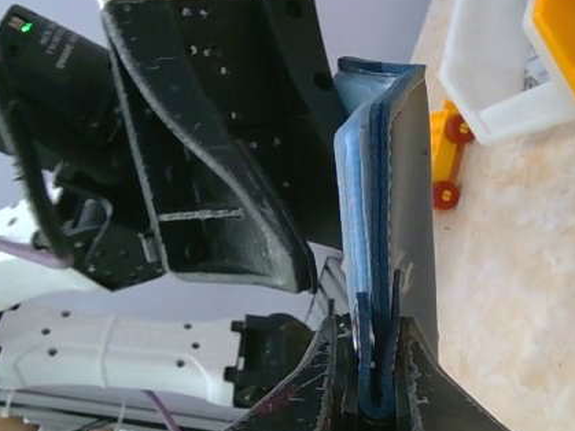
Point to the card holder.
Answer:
(394,188)

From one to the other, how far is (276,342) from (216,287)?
0.330m

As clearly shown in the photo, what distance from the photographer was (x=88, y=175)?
317 mm

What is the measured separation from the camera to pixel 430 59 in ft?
2.278

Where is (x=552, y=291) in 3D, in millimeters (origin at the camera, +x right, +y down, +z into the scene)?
(176, 50, 370)

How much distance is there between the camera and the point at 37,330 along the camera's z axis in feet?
1.713

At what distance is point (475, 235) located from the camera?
485 millimetres

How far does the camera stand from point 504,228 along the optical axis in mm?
447

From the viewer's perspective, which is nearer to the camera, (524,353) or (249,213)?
(249,213)

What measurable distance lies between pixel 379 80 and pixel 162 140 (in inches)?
3.52

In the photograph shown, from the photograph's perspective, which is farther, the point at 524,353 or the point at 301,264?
the point at 524,353

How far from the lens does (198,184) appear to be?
22.9 centimetres

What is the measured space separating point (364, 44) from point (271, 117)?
62.1 centimetres

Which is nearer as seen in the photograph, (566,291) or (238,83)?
(238,83)

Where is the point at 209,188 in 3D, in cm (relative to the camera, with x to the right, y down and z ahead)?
(-2.7, -0.9, 22.5)

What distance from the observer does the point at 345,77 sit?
0.650ft

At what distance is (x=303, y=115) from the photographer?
215mm

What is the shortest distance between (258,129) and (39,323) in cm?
38.6
